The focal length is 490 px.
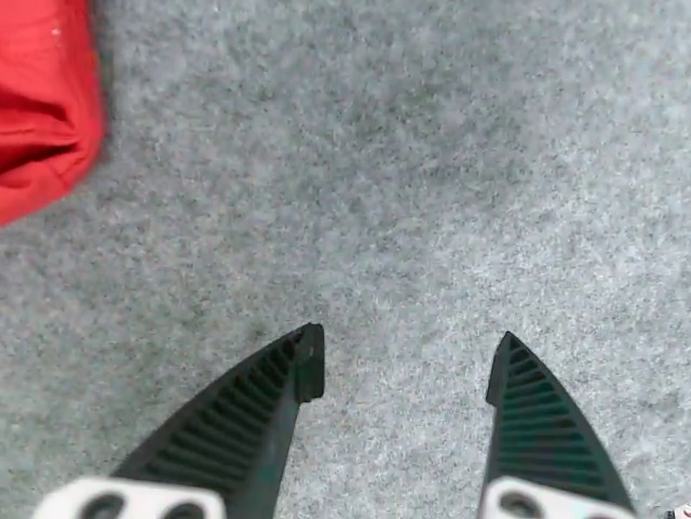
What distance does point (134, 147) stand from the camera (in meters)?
0.150

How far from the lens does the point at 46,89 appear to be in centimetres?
13.2

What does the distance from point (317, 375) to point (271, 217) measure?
6.0cm

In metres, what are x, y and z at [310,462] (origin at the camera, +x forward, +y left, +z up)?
(0.182, 0.017, -0.075)

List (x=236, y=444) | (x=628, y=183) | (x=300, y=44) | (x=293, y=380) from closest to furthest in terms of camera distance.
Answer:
(x=236, y=444)
(x=293, y=380)
(x=300, y=44)
(x=628, y=183)

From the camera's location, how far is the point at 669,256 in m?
0.180

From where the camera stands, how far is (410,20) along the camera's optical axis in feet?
0.495

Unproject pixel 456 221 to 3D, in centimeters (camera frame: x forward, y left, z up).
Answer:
(16.8, -3.5, 1.3)

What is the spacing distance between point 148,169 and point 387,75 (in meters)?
0.080

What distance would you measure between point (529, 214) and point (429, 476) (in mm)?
106

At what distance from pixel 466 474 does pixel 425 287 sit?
7.9 cm

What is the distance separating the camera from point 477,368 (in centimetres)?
18.2

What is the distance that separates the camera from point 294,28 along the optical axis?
0.147 meters

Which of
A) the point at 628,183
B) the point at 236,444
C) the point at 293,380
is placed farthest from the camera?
the point at 628,183

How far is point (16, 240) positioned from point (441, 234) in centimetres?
13.6

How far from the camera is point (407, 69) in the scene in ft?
0.506

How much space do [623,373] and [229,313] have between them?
15.1 cm

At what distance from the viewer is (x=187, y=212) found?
0.511 feet

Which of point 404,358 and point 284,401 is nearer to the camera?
point 284,401

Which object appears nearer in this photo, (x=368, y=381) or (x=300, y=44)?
(x=300, y=44)

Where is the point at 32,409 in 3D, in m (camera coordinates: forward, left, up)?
(0.165, 0.109, -0.050)

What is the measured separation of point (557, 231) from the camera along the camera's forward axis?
0.173 metres

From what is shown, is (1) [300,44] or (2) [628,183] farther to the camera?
(2) [628,183]
